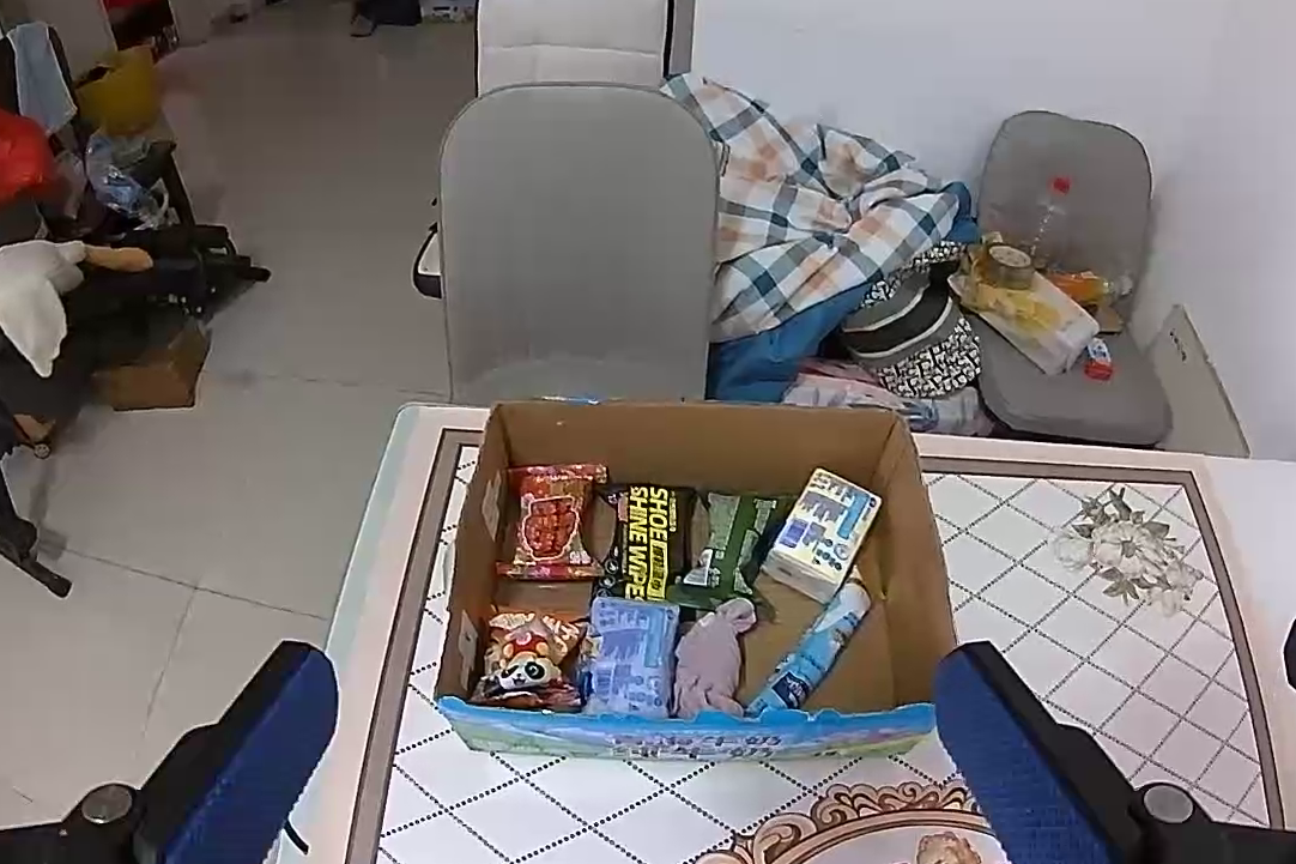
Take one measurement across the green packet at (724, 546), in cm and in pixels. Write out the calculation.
Physical span ≈ 9.7 cm
Edge pixels: (709, 608), (737, 496)
Span in pixels = √((737 - 709)² + (608 - 496)²) = 115 px
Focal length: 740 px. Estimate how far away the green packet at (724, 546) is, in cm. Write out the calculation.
Depth = focal length × physical span / span in pixels = 740 × 9.7 / 115 = 62.4 cm
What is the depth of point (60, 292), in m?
1.284
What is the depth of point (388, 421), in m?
1.667
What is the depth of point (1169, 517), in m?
0.645
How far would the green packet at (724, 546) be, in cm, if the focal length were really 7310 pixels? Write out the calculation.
Depth = focal length × physical span / span in pixels = 7310 × 9.7 / 115 = 616.6 cm
